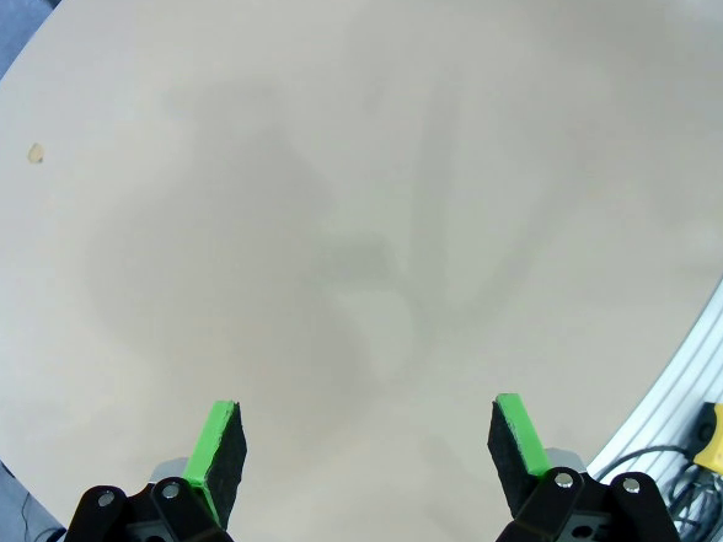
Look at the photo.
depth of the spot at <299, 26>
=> 28.6 centimetres.
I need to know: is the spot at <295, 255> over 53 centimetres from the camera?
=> No.
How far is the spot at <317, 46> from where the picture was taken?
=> 28.7 centimetres.
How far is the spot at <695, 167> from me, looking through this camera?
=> 29.1 centimetres.
